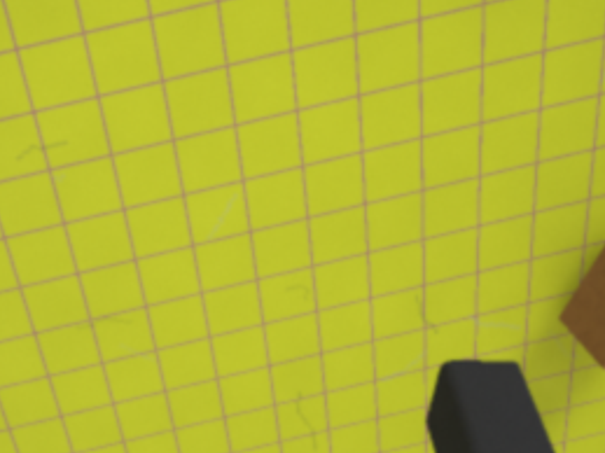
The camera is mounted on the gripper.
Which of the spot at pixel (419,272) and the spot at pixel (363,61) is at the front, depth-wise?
Between the spot at pixel (363,61) and the spot at pixel (419,272), the nearer to the camera turns out to be the spot at pixel (363,61).
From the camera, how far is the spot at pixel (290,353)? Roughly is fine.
The distance from the camera to the spot at pixel (290,353) is 22 cm.
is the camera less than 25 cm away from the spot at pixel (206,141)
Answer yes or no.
yes
